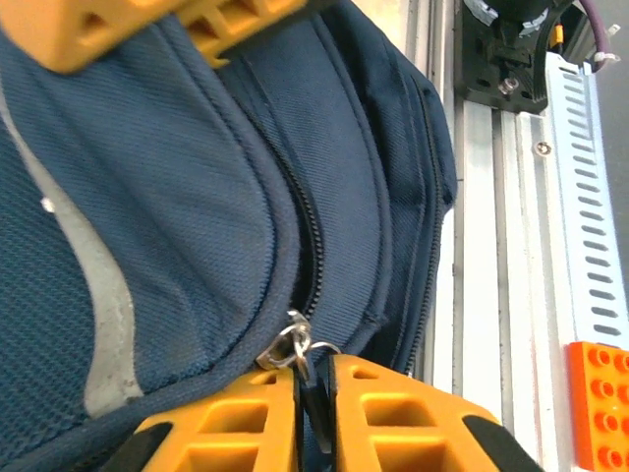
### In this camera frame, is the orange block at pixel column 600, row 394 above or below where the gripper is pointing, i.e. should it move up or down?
down

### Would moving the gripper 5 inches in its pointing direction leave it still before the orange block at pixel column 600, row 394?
no

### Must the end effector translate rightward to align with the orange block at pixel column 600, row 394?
yes

